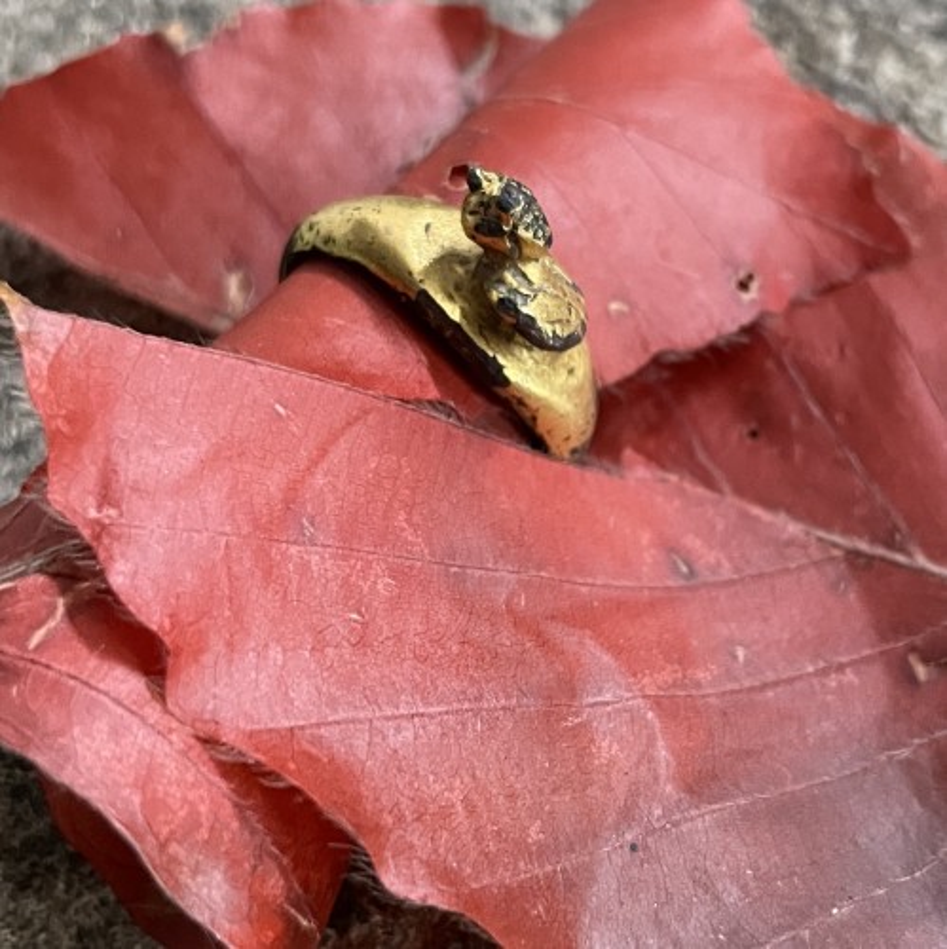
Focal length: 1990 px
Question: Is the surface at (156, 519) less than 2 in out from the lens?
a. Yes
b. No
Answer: b

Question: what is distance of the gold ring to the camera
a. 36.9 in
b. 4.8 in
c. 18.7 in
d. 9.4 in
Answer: b

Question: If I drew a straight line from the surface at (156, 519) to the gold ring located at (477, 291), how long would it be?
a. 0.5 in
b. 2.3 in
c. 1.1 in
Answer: c

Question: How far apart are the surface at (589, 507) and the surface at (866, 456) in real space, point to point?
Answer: 0.9 in

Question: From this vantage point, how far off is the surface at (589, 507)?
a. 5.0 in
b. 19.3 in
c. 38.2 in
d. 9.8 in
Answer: a

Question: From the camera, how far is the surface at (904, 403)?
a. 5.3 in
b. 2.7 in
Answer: a

